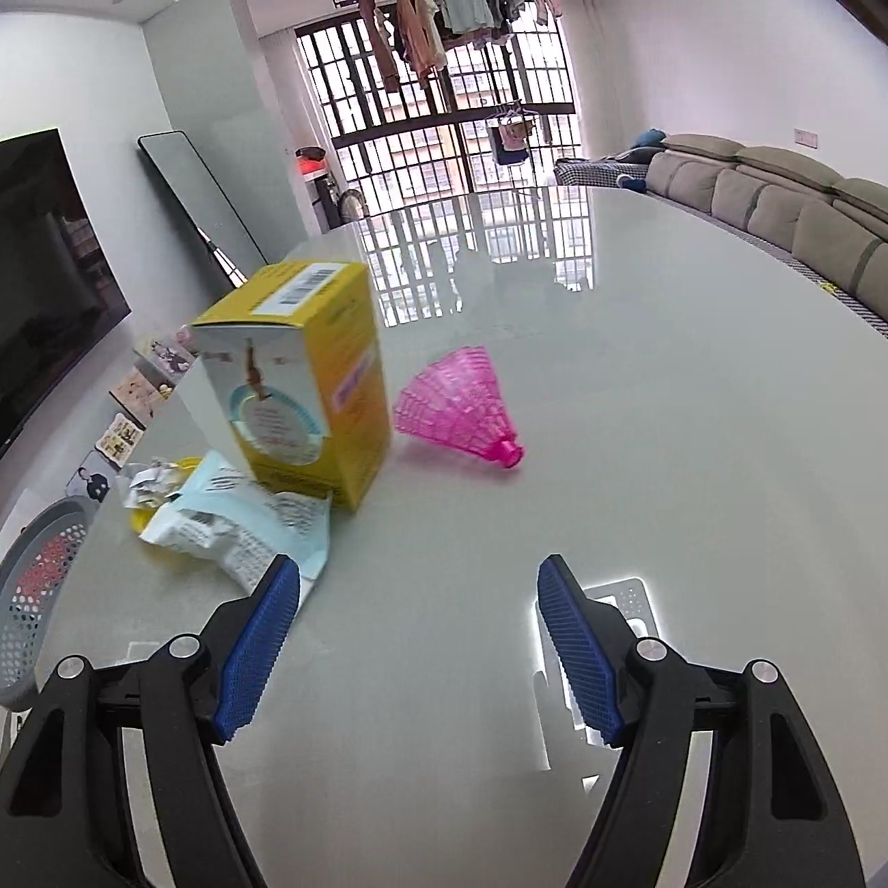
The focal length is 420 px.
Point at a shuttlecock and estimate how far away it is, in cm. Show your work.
Pixel: (458, 410)
Endpoints: (409, 436), (504, 401)
Apparent size = √((504 − 409)² + (436 − 401)²) = 101 px
True size ≈ 5.6 cm
Distance = focal length × true size ÷ apparent size = 420 × 5.6 ÷ 101 = 23.3 cm
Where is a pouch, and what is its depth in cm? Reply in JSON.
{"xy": [242, 523], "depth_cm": 18.9}
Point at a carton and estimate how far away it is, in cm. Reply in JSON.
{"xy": [297, 383], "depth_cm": 16.6}
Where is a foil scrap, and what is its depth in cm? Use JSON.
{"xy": [150, 482], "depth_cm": 24.5}
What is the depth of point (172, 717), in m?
0.053
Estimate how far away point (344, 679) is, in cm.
16.2
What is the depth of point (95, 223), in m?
1.022
